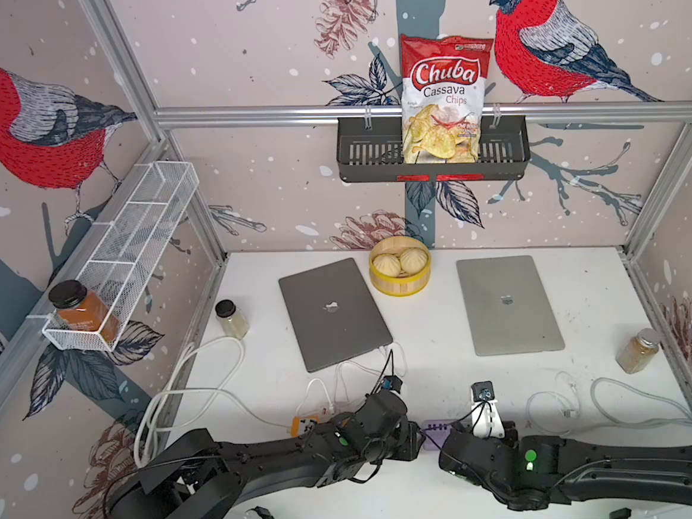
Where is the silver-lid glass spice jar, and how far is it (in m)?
(638, 351), 0.927 m
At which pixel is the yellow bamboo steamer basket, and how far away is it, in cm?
(400, 266), 113.1 cm
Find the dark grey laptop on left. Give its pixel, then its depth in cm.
(335, 318), 108.0 cm
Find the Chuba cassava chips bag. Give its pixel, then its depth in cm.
(443, 78), 86.5 cm
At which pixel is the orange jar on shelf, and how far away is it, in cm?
(98, 305), 64.7 cm
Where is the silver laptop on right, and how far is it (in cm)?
(508, 307), 109.1 cm
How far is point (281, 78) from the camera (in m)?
0.920
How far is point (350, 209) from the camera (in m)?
1.179
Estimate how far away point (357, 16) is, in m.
0.837
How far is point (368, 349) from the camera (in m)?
1.023
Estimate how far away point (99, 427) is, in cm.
81.5
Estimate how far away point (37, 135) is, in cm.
68.1
